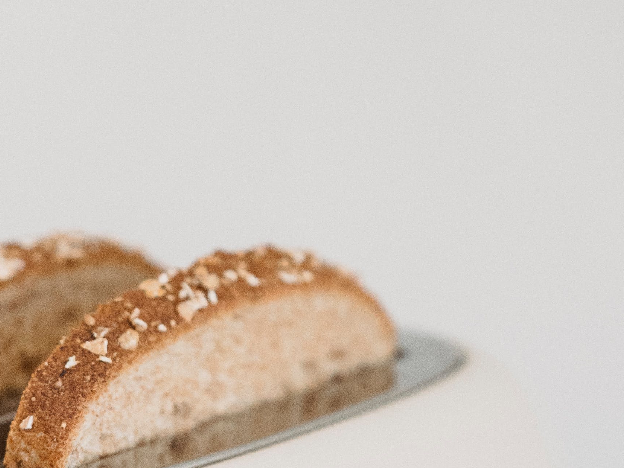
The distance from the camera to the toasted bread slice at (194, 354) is 77.7 cm.
